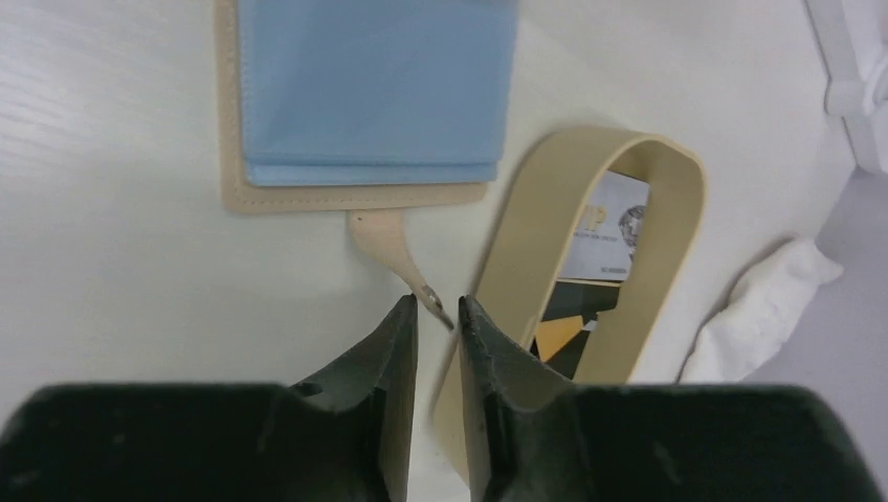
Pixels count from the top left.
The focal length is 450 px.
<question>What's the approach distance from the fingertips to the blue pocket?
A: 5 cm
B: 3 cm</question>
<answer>A: 5 cm</answer>
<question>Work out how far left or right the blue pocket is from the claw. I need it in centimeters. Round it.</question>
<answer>Left: 2 cm</answer>
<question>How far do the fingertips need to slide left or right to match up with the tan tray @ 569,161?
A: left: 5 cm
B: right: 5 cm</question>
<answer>B: right: 5 cm</answer>
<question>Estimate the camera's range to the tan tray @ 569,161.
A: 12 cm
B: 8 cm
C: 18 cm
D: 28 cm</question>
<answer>C: 18 cm</answer>
